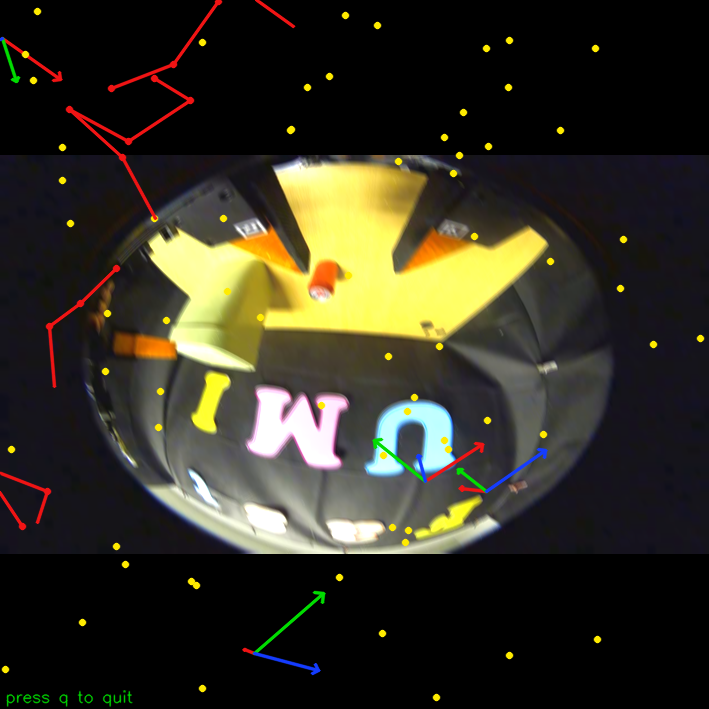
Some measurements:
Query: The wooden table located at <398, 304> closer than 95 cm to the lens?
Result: yes
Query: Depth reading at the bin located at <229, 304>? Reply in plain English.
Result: The depth is 28.0 cm.
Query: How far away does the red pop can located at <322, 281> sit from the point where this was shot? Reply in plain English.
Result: 35.4 cm from the camera.
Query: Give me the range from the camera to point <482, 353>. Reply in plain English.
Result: Approximately 67.1 cm.
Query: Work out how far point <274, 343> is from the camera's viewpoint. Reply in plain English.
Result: I'd estimate 69.1 cm.
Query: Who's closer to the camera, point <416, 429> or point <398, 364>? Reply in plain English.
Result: Looks like point <416, 429>.
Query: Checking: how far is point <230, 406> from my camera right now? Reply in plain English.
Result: 54.4 cm, roughly.
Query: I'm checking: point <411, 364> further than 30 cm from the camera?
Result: yes
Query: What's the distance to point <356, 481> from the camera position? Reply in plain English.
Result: Somewhere near 46.6 cm.
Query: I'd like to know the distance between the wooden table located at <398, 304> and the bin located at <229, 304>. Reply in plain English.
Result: I get 48.9 cm.
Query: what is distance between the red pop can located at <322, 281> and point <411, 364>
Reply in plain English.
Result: Somewhere around 51.7 cm.
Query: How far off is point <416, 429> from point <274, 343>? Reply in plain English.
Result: Around 68.0 cm.
